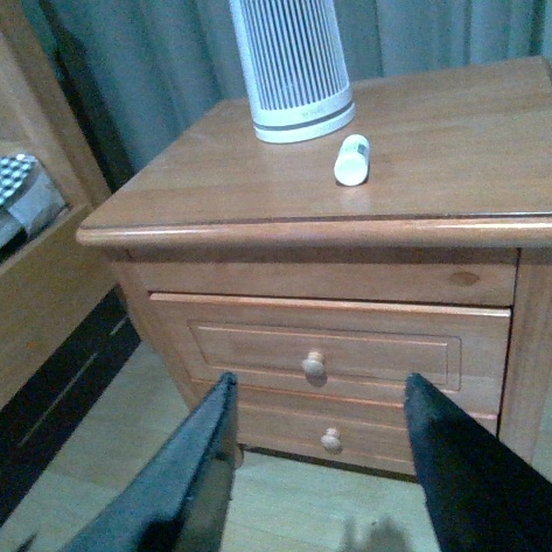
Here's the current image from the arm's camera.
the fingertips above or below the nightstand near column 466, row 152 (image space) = below
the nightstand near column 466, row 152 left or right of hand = right
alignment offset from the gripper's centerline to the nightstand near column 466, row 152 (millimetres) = right 167, then down 40
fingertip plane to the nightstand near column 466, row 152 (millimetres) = 365
